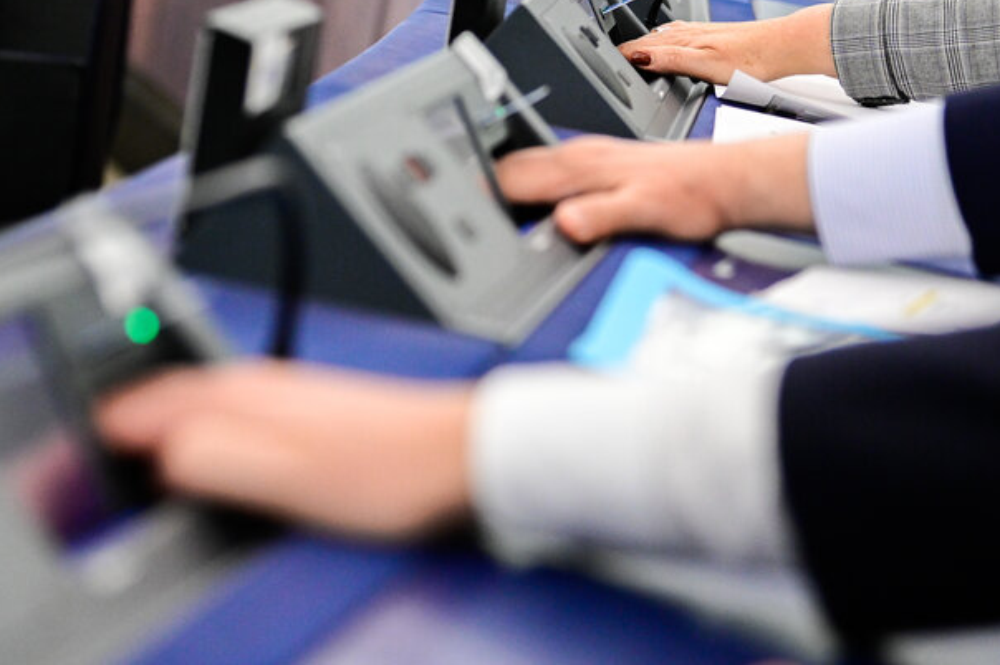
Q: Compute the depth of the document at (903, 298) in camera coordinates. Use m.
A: 1.098 m.
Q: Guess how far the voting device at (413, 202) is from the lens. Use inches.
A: 38.8 in.
